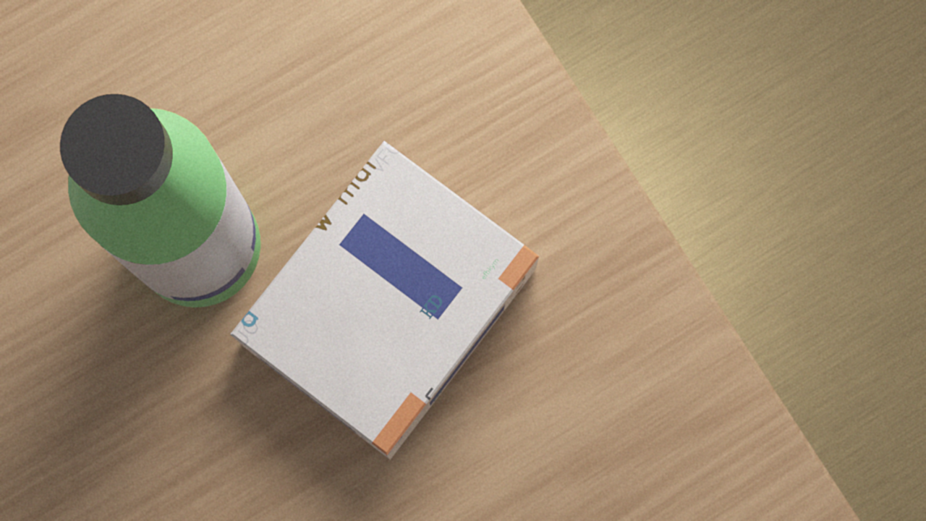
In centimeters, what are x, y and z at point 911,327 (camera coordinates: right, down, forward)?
(40.0, 6.0, 137.6)

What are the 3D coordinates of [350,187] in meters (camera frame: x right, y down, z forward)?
(-0.041, -0.026, 0.562)

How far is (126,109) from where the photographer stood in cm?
44.2

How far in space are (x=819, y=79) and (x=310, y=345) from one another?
0.969 meters

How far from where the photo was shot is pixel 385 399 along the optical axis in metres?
0.547

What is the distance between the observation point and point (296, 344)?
551 mm

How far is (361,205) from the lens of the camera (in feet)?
1.838

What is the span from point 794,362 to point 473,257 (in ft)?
2.849

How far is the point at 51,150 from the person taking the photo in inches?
23.30

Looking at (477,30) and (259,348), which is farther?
(477,30)

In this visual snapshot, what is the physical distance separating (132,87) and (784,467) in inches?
11.28

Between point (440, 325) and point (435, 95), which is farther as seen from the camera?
point (435, 95)

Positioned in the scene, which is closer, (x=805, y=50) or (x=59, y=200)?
(x=59, y=200)

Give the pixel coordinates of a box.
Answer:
(386, 299)

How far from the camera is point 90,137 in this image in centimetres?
44.0

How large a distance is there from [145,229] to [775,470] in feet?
0.823

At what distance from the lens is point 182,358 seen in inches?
22.72

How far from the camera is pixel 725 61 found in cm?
142.2
